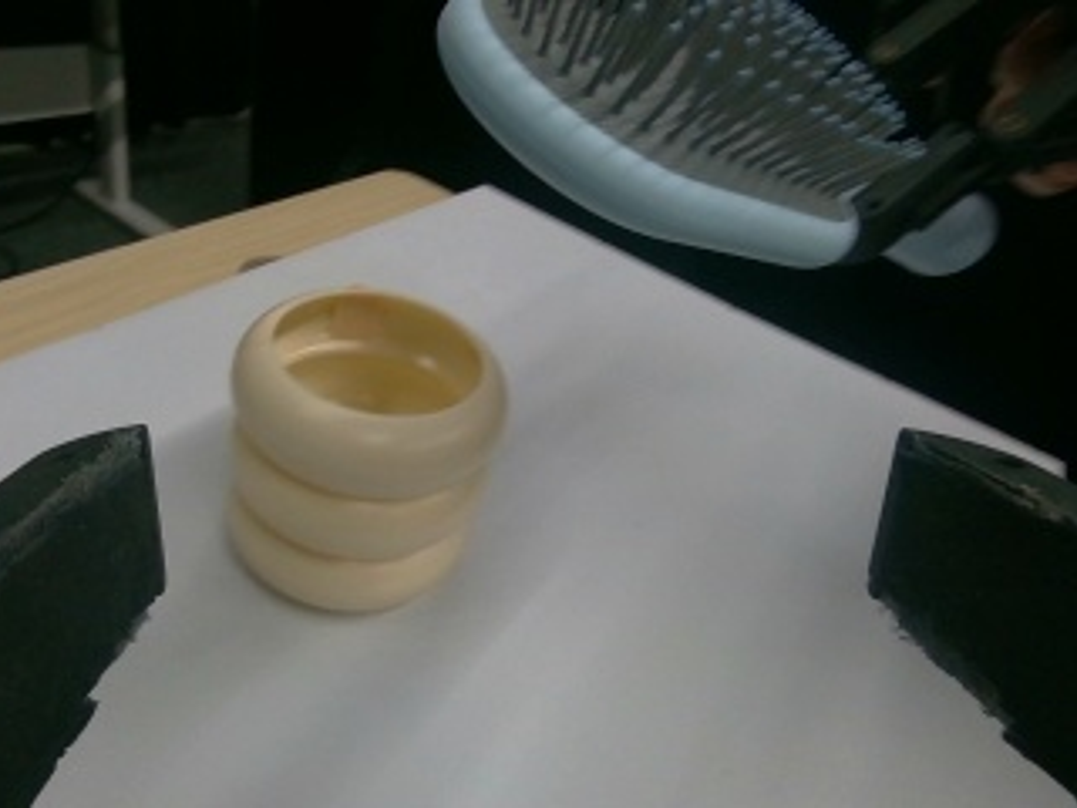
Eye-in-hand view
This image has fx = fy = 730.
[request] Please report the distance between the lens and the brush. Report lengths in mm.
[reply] 135mm
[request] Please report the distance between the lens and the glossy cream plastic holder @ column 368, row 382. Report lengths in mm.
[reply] 309mm
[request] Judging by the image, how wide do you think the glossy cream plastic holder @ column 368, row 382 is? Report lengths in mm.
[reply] 92mm
